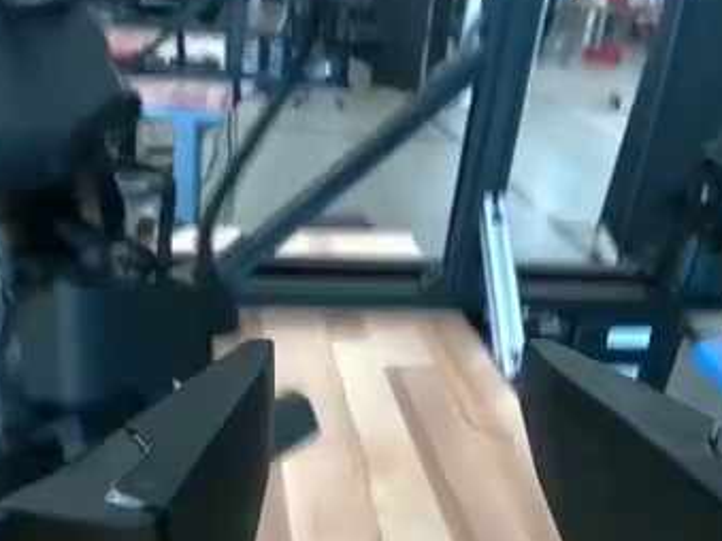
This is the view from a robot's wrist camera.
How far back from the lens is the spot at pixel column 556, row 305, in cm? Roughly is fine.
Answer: The depth is 67 cm.
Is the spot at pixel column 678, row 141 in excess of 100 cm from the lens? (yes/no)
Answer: yes
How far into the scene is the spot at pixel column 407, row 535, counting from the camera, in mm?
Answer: Depth: 387 mm.
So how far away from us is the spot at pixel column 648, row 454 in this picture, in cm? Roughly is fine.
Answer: Somewhere near 7 cm.
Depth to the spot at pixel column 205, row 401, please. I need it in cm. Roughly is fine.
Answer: It's roughly 8 cm from the lens.
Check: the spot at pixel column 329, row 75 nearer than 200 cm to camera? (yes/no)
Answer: yes
